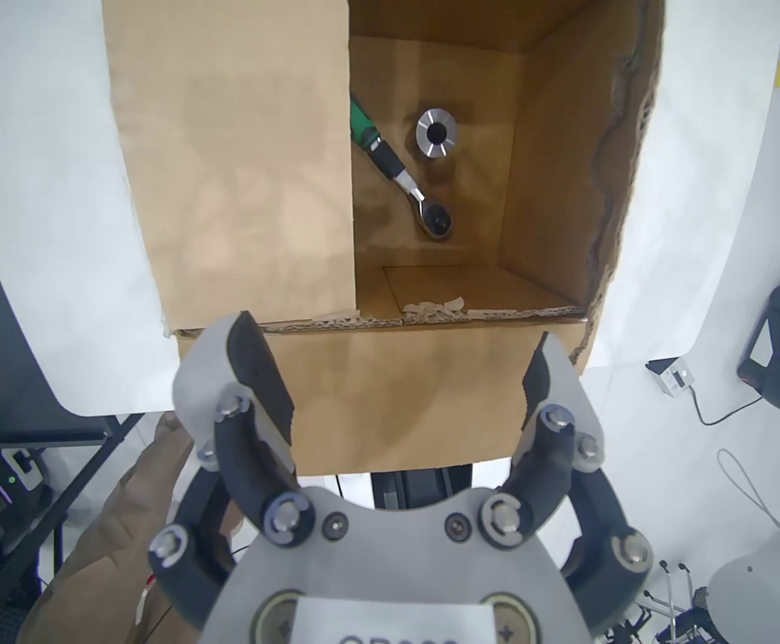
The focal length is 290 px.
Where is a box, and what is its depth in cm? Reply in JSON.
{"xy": [261, 208], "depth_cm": 17.3}
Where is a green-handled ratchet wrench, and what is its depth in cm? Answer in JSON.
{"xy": [431, 215], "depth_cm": 31.3}
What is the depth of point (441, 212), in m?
0.314
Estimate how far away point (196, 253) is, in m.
0.173
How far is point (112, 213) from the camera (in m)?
0.277
